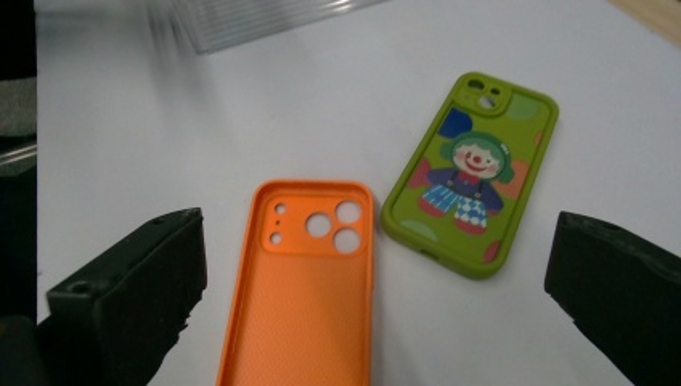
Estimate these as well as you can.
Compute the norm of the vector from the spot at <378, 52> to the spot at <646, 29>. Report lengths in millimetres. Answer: 231 millimetres.
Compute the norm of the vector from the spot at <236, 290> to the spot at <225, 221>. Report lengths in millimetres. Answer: 52 millimetres.
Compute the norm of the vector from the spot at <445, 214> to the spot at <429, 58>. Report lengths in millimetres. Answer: 154 millimetres.
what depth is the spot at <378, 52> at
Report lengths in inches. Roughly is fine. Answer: 12 inches.
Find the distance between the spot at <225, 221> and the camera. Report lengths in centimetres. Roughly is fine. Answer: 23 centimetres.
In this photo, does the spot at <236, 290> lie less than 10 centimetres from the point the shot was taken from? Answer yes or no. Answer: No.
